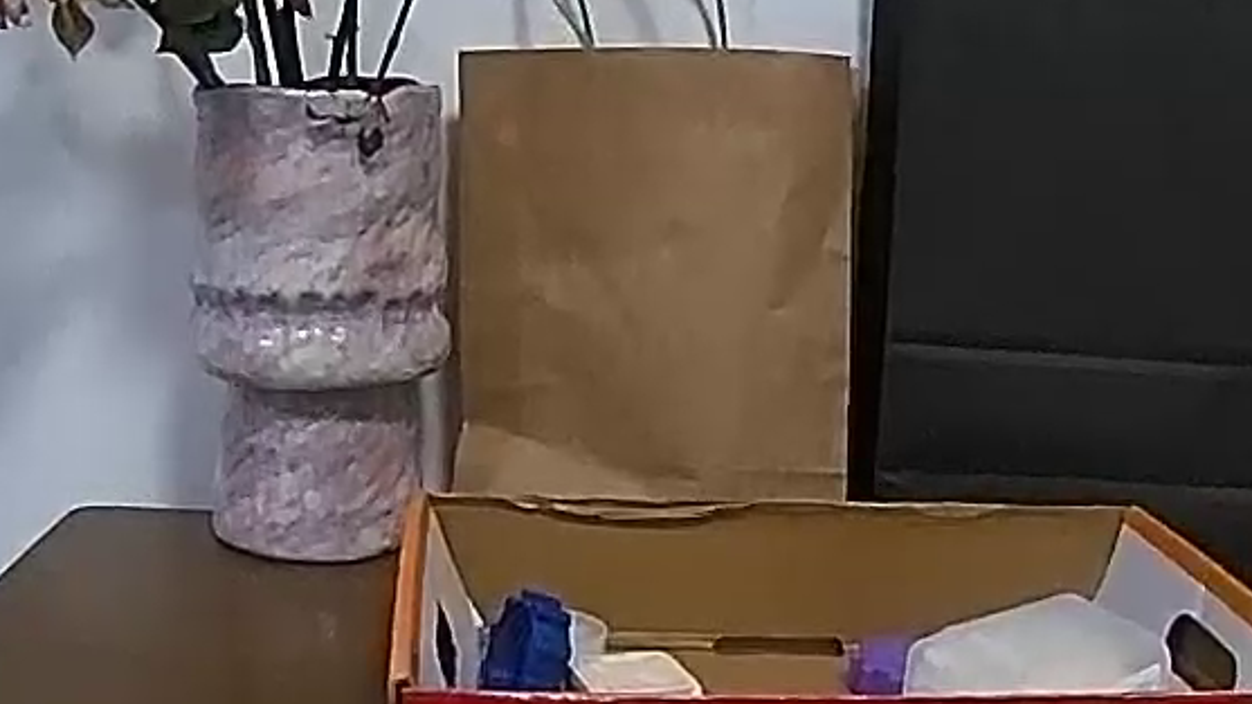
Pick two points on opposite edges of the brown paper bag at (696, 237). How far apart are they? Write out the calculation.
True size ≈ 20.7 cm
Edges: (458, 233), (851, 240)
Size in the image = √((851 - 458)² + (240 - 233)²) = 393 px
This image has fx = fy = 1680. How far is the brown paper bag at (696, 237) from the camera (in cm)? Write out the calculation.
Distance = focal length × true size / size in the image = 1680 × 20.7 / 393 = 88.5 cm
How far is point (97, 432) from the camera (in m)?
0.98
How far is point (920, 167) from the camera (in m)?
0.79
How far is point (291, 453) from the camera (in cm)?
85.1
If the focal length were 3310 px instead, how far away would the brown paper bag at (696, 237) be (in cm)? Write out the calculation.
Distance = focal length × true size / size in the image = 3310 × 20.7 / 393 = 174.3 cm
